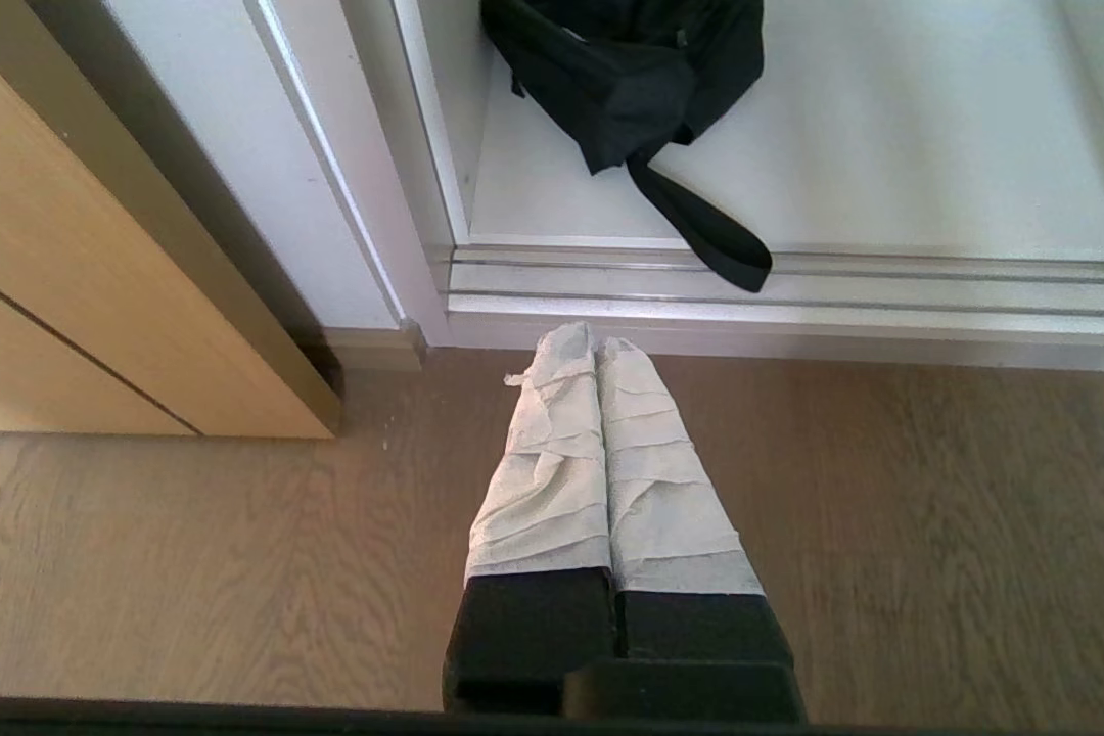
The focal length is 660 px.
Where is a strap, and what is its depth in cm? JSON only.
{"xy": [726, 243], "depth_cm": 73.0}
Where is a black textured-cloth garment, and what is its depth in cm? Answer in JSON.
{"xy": [635, 67], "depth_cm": 71.5}
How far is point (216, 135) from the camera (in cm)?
49.1
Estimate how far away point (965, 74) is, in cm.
82.6
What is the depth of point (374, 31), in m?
0.475
